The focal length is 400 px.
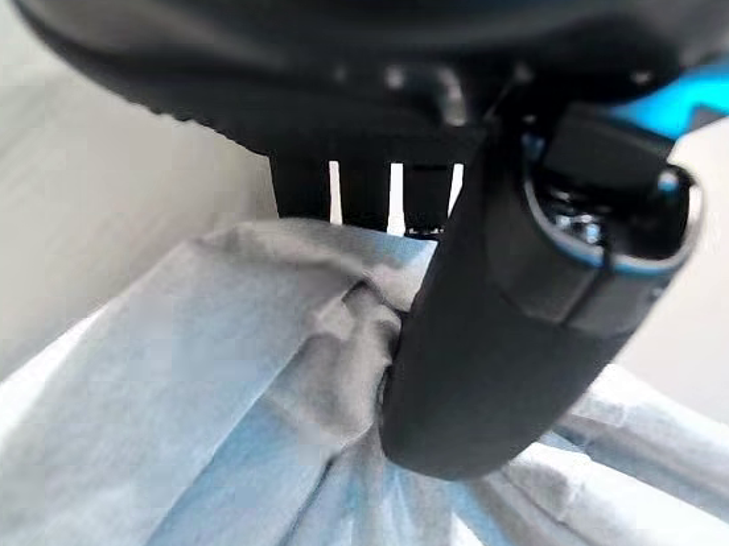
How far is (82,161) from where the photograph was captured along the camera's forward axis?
121 millimetres

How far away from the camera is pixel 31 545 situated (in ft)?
0.352

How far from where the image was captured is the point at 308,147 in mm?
83

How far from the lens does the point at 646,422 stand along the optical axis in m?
0.106

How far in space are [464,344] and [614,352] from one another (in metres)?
0.025

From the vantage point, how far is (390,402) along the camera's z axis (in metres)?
0.093

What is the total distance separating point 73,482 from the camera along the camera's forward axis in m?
0.113

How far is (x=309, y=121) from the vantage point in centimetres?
6.4

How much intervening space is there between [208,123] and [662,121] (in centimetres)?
6.4

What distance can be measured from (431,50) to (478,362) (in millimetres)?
48

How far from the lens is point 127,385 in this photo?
12.2 centimetres

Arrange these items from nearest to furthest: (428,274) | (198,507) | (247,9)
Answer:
(247,9)
(428,274)
(198,507)

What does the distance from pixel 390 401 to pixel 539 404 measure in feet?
0.117

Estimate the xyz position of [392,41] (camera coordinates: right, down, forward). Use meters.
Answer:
(0.003, -0.027, 0.047)

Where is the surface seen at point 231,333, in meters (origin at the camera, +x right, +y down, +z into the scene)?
(-0.039, 0.018, 0.123)

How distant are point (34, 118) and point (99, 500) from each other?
0.331 feet

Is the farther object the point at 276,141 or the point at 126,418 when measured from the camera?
the point at 126,418

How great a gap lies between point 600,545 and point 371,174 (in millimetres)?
120

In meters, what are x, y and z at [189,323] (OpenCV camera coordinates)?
(-0.052, 0.016, 0.126)

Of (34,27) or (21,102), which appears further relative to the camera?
(21,102)

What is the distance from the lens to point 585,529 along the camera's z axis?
0.103 metres

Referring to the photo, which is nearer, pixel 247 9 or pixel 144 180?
pixel 247 9

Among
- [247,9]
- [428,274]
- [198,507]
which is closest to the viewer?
[247,9]
